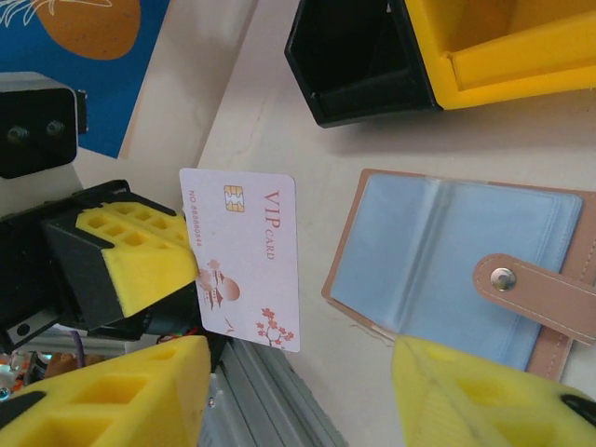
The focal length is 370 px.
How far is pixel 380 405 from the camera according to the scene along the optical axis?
222 mm

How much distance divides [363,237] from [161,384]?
208 millimetres

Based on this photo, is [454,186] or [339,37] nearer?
[454,186]

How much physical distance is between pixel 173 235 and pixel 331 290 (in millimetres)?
135

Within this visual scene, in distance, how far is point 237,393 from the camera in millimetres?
363

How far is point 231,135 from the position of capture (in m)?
0.570

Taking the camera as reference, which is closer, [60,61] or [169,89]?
[60,61]

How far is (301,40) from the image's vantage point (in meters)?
0.282

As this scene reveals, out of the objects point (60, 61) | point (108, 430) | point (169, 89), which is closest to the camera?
point (108, 430)

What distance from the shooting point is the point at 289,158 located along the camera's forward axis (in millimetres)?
397

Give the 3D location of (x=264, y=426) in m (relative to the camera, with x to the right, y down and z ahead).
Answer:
(-0.027, 0.175, 0.312)

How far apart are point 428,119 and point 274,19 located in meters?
0.407

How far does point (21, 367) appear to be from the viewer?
3.495 ft

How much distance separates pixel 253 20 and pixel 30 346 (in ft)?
2.370

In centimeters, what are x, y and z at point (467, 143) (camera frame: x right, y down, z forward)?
(10.3, -4.8, 21.9)

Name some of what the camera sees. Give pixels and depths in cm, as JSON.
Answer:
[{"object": "black bin", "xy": [363, 56], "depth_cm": 31.0}, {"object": "white VIP credit card", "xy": [244, 256], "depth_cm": 16.2}]

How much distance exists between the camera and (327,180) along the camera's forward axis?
32.9 centimetres

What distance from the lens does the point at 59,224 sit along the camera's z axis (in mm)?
167
